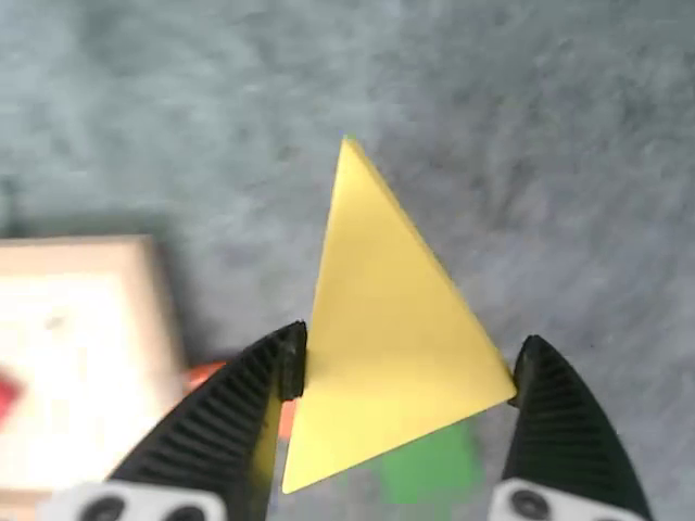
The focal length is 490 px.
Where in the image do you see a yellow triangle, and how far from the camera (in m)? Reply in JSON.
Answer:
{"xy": [379, 327], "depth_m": 0.111}

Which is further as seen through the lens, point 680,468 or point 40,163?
point 680,468

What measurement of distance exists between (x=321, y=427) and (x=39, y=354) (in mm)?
119

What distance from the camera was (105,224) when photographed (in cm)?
16.0

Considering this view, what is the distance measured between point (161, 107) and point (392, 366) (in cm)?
9.9

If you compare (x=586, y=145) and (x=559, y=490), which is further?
(x=586, y=145)

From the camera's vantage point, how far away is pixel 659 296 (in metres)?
0.16

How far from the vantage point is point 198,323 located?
17.5 cm

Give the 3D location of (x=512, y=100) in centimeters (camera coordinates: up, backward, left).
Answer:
(4.4, -14.1, -4.8)

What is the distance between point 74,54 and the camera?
14.0cm

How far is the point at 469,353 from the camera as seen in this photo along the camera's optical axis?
109 millimetres

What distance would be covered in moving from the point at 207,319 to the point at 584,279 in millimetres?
128

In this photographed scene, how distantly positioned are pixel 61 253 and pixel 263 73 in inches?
3.37

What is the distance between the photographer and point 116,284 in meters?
0.16

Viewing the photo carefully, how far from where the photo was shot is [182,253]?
0.16 metres

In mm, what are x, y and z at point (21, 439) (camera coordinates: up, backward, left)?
(-74, -197, 128)

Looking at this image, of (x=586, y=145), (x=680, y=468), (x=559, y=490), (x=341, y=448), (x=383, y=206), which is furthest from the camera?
(x=680, y=468)

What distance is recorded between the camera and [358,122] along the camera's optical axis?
0.474ft
